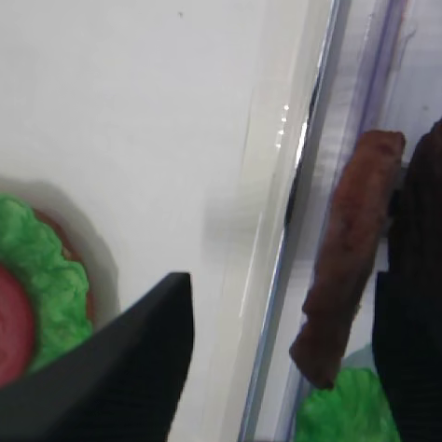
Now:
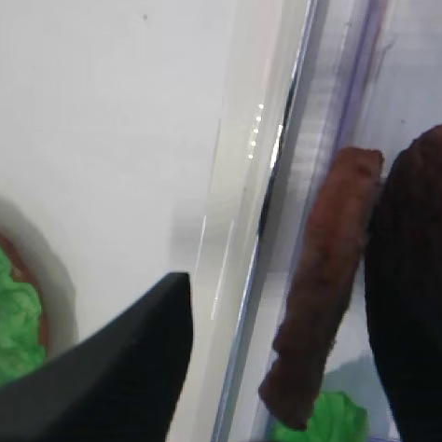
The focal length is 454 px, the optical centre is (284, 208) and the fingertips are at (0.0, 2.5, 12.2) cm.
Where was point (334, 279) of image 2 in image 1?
[358, 247]
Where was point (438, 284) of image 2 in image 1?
out of view
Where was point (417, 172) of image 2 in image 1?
[438, 152]
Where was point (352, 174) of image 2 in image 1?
[374, 152]
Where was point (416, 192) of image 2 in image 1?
[437, 171]
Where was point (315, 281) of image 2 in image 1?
[340, 248]
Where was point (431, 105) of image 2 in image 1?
out of view
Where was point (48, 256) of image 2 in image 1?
[94, 239]
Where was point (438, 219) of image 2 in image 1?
out of view
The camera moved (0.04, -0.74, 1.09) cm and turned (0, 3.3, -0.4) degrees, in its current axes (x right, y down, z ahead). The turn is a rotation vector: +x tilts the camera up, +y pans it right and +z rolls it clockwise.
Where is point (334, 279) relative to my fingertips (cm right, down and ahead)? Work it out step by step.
In image 1: (358, 247)
Lens distortion: small
Without the rotation = (358, 247) rotated by (0, -3.3, 0.4) degrees = (331, 247)
Parallax in y = 247 - 279 = -32 px
Pixels from centre = 247 - 208 = 39 px
Depth = (focal length · move down - pixels from centre · move ahead) / parallax = (454 · (-0.74) - 39 · 1.09) / (-32) = (-335.96 - 42.51) / (-32) = -378.47 / (-32) = 11.8 cm
Right of the camera = (x - centre x) · depth / focal length = (334 - 284) · 11.8 / 454 = 1.3 cm
Down from the camera = (y - centre y) · depth / focal length = (279 - 208) · 11.8 / 454 = 1.8 cm
From the fingertips = (right, down, depth) - fingertips = (1.3, 1.8, 11.8) - (0.0, 2.5, 12.2) = (1.3, -0.7, -0.4) cm
Would closing now pinch that exact spot? yes
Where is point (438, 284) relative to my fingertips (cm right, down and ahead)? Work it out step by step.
In image 1: out of view, so can't triangulate
Depth ≈ 12.4 cm
Right of the camera = (x - centre x) · depth / focal length = (438 - 284) · 12.4 / 454 = 4.2 cm
Down from the camera = (y - centre y) · depth / focal length = (284 - 208) · 12.4 / 454 = 2.1 cm
From the fingertips = (right, down, depth) - fingertips = (4.2, 2.1, 12.4) - (0.0, 2.5, 12.2) = (4.2, -0.4, 0.2) cm
Would closing now pinch that exact spot? maybe
